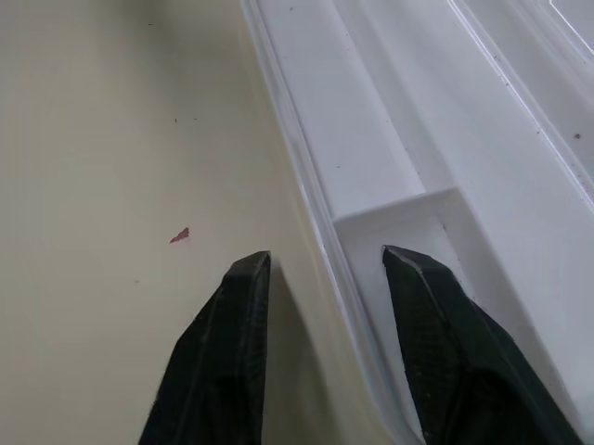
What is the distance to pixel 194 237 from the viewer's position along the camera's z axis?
11.2 cm

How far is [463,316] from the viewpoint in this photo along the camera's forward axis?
0.217 ft

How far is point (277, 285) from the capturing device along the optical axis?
0.100 meters

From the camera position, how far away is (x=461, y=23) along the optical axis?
132mm

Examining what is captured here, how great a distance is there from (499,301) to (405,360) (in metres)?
0.033

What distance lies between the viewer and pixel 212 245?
0.367 ft

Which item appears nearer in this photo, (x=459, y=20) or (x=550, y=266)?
(x=550, y=266)

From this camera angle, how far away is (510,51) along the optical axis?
12.5cm

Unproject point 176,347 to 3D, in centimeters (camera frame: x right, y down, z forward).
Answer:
(-2.1, 2.3, 6.6)

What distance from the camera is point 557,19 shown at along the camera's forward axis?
0.125 meters

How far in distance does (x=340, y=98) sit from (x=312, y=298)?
0.069 meters

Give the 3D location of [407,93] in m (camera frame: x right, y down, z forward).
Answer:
(0.040, -0.044, 0.124)

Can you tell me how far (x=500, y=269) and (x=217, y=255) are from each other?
0.080 m

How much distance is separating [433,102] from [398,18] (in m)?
0.041

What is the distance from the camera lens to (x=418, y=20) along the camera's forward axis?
0.447ft

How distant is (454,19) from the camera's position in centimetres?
13.4

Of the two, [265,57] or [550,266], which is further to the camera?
[265,57]

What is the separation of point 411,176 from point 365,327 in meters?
0.049

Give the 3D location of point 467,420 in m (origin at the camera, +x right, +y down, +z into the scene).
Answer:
(0.030, 0.034, 0.062)

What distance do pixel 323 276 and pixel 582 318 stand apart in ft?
0.217
